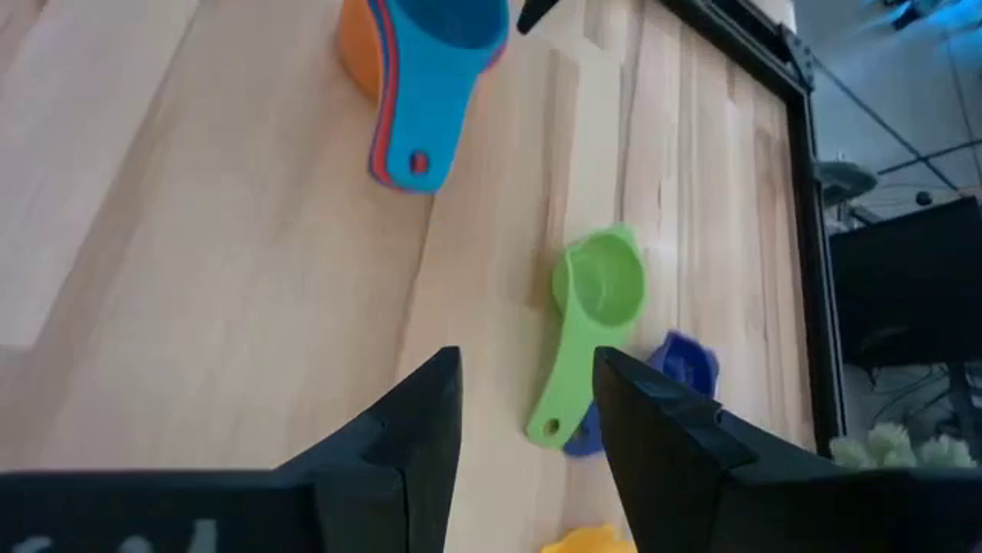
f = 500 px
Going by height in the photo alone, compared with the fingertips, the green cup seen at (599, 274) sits higher.
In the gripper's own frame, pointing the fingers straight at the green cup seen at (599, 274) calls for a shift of 6.0 cm right and 5.1 cm down.
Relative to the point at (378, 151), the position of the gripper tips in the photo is lower.
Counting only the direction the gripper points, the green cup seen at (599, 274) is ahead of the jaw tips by 20.1 cm.
